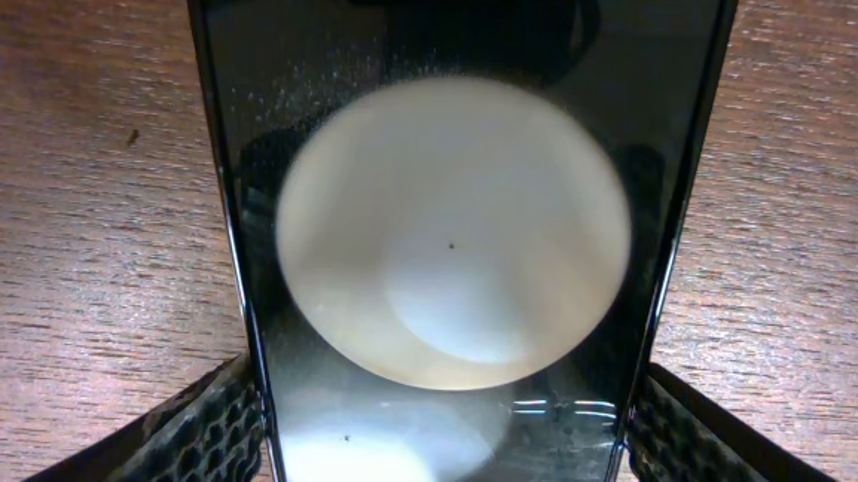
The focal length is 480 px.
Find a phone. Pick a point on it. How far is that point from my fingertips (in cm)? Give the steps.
Where the fingertips would meet: pixel (452, 386), depth ≈ 9.5 cm
Phone: pixel (592, 26), depth ≈ 6.4 cm
Forward = object depth - fingertip depth = 6.4 - 9.5 = -3.1 cm
Right of the fingertips ≈ 1.9 cm
Down from the fingertips ≈ -5.9 cm
Distance = √(forward² + right² + down²) = √((-3.1)² + 1.9² + (-5.9)²) = 6.9 cm
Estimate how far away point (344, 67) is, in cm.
6.6
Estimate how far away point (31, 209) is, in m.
0.08
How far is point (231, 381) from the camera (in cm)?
8.1
